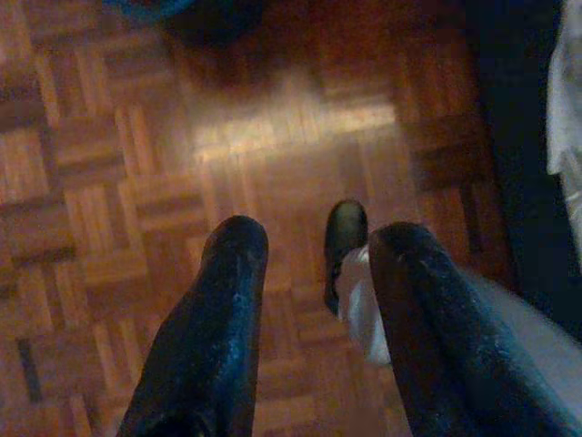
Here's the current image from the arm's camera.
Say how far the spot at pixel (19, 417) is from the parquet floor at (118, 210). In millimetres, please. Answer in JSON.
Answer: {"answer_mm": 423}
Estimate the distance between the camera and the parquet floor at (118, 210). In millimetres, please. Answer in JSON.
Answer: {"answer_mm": 655}
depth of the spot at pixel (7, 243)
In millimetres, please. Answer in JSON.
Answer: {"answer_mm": 663}
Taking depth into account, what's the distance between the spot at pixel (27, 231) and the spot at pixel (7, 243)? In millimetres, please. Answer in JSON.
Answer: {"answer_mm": 43}
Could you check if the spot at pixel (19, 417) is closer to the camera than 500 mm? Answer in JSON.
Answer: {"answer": false}
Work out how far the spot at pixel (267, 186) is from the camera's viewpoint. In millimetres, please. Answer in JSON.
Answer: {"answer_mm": 643}
